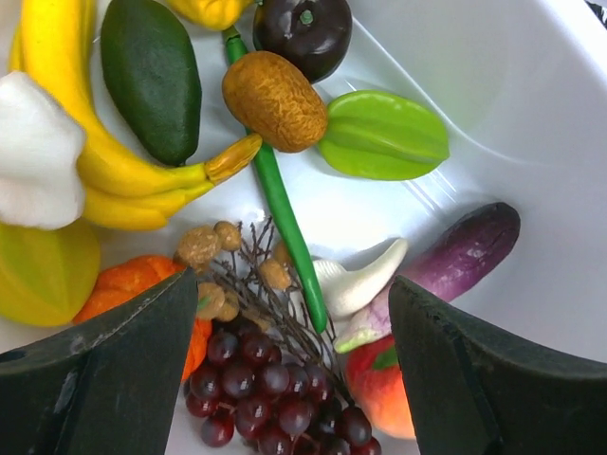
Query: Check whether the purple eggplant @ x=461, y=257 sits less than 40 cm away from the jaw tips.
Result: yes
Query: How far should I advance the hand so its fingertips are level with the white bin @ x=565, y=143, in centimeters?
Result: 10.3 cm in the pointing direction.
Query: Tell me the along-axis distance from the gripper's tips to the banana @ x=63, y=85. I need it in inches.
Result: Roughly 3.9 in.
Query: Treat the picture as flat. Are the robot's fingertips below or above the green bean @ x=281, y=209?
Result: The robot's fingertips appear below the green bean @ x=281, y=209 in the picture.
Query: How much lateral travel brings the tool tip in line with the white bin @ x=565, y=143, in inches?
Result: Best guess: 6.0 in to the right.
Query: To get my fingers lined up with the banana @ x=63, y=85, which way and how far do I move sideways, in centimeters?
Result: 11.3 cm to the left to line up with the banana @ x=63, y=85.
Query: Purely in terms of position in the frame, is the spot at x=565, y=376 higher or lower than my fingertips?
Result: The spot at x=565, y=376 is lower in the frame.
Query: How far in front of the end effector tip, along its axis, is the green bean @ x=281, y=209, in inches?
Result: Still 4.3 in.
